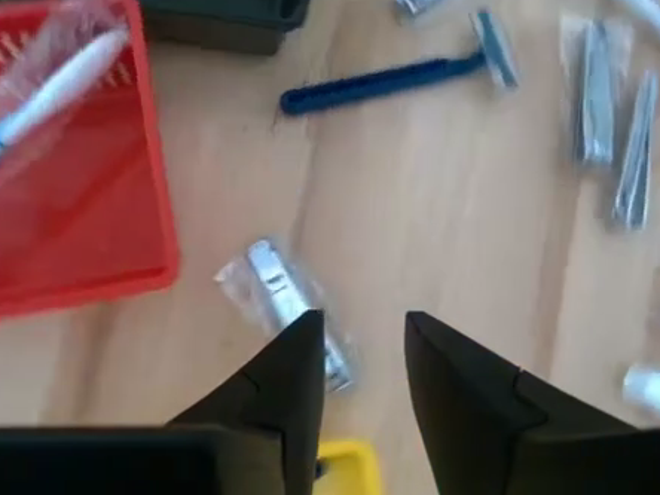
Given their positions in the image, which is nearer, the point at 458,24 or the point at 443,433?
the point at 443,433

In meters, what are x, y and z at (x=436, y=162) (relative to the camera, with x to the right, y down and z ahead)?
(0.052, -0.042, 0.238)

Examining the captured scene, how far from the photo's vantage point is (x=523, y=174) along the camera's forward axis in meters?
0.242

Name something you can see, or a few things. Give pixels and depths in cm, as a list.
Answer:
- wrapped nail clipper [287,303]: 21.9 cm

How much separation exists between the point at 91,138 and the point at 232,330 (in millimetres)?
110

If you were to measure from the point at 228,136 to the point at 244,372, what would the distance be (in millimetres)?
174

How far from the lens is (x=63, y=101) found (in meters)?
0.181

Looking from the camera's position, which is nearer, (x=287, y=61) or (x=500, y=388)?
(x=500, y=388)

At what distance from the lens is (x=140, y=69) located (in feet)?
0.562

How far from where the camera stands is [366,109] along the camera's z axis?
0.779 ft

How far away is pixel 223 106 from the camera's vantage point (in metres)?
0.230

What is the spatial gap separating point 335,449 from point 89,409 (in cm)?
11.1

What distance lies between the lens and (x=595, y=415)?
0.202 feet

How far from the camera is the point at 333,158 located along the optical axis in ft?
0.765

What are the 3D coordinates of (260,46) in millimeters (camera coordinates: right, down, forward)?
(-31, -89, 214)

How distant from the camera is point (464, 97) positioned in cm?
24.3

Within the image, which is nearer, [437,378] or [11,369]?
[437,378]

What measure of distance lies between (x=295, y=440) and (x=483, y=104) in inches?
8.62
